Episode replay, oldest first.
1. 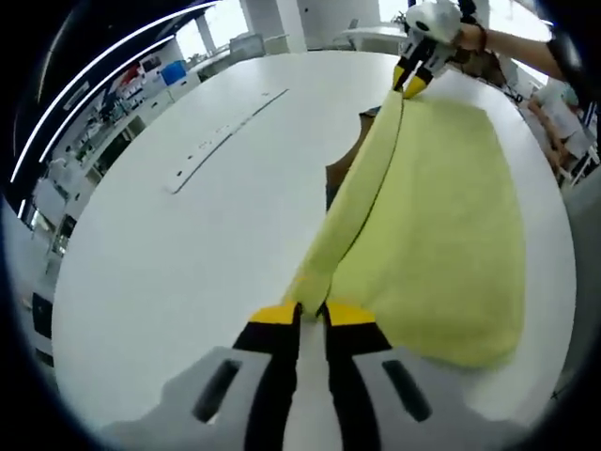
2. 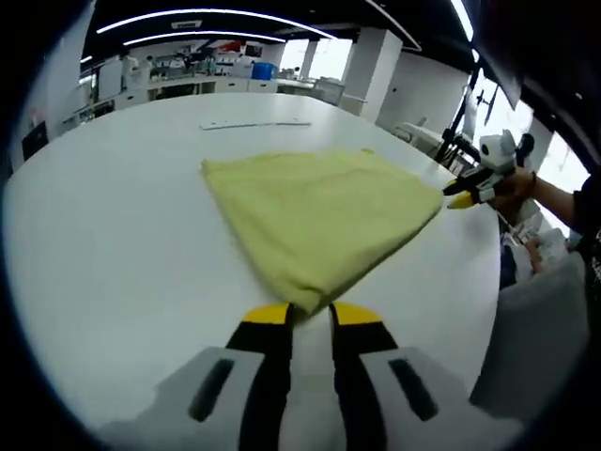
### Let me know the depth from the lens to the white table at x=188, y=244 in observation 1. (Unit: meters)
About 0.18 metres.

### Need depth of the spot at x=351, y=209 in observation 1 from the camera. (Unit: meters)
Looks like 0.16 metres.

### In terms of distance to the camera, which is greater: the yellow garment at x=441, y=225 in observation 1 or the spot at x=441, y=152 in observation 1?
I'd go with the spot at x=441, y=152 in observation 1.

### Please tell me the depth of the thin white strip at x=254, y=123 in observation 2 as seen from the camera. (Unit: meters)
Estimated at 0.42 metres.

